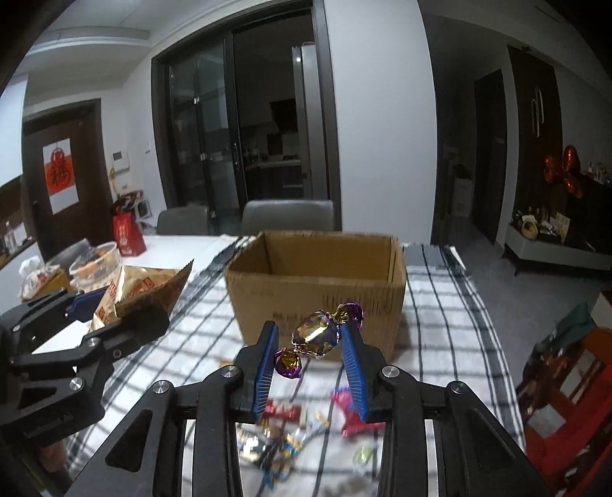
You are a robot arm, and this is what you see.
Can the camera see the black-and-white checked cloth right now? yep
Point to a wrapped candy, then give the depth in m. (316, 337), 0.11 metres
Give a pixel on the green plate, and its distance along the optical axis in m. not in frame
